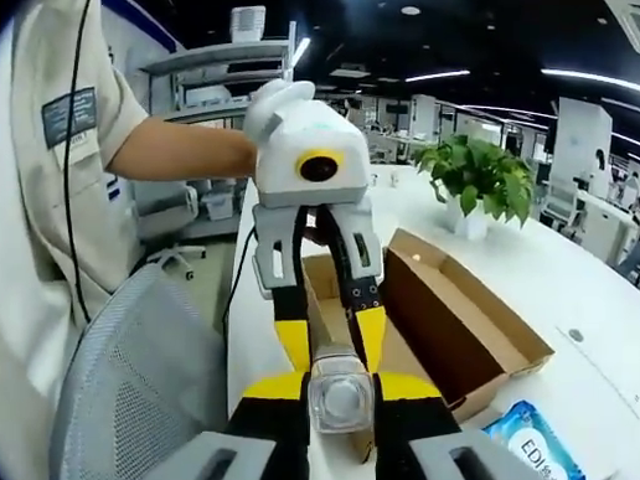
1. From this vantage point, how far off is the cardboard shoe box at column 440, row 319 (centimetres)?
Somewhere near 29.6 cm.
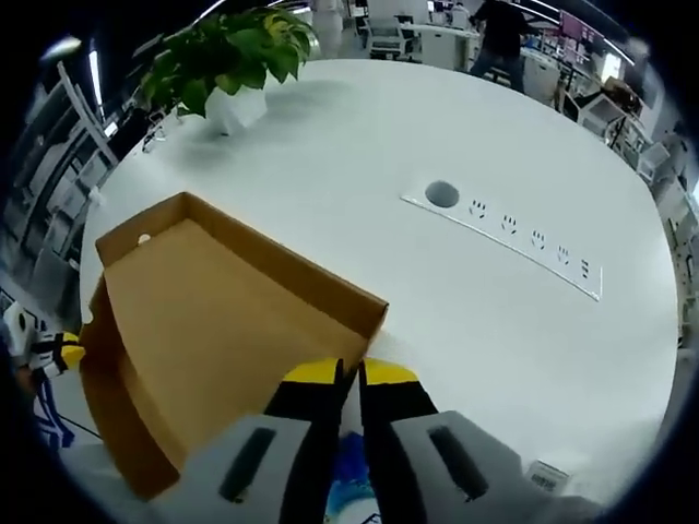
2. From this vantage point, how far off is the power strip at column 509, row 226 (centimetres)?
Somewhere near 21.2 cm.
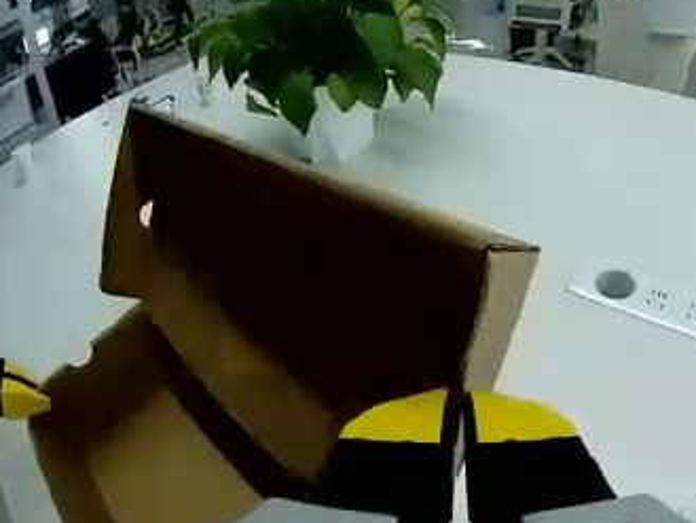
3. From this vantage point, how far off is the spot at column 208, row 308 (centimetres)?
Somewhere near 29.6 cm.
